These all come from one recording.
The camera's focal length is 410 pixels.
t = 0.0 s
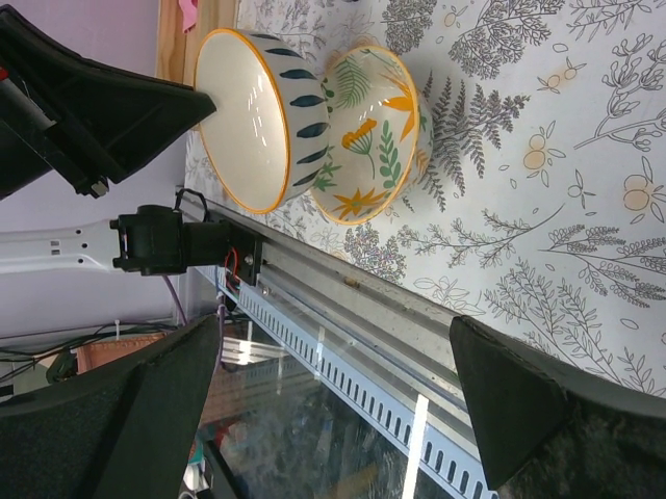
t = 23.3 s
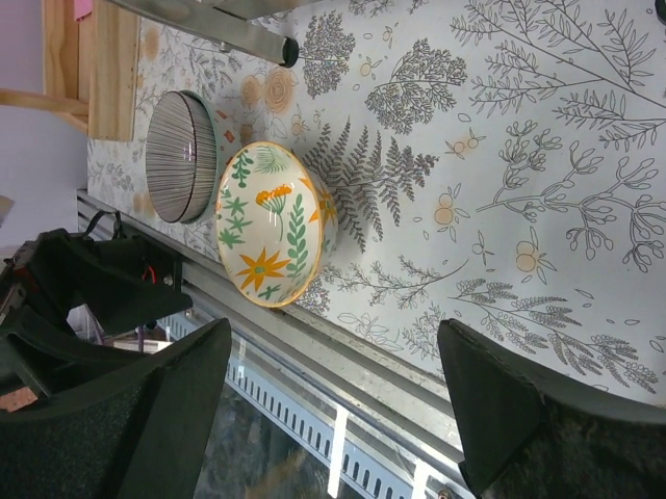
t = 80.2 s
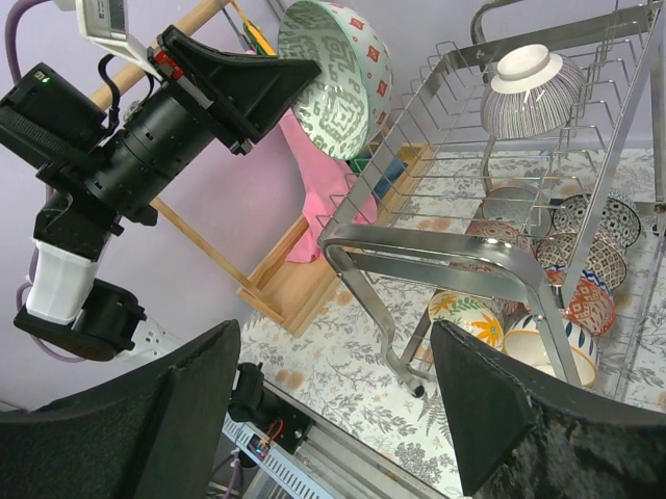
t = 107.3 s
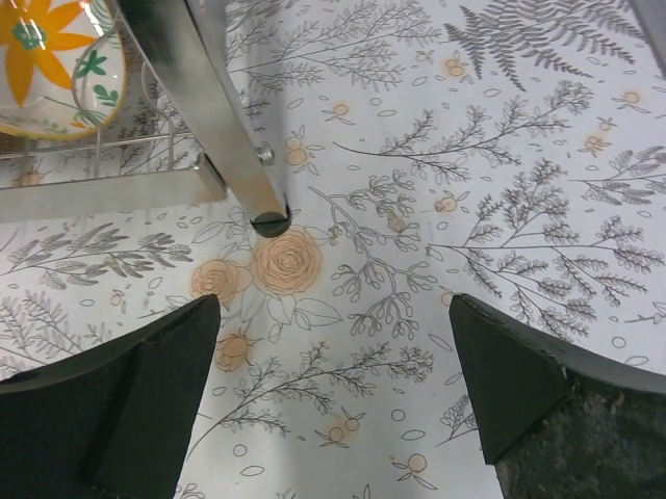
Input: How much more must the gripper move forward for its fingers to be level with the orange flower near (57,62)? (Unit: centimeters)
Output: 14.2cm.
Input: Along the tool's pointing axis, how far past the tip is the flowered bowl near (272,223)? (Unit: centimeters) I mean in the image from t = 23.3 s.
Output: 16.8cm.
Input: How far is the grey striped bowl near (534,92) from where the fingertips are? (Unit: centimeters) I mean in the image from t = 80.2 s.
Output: 37.1cm.
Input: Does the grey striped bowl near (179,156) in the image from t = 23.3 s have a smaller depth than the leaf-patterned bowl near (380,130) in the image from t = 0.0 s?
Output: No.
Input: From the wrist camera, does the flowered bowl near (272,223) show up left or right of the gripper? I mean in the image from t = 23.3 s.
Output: Left.
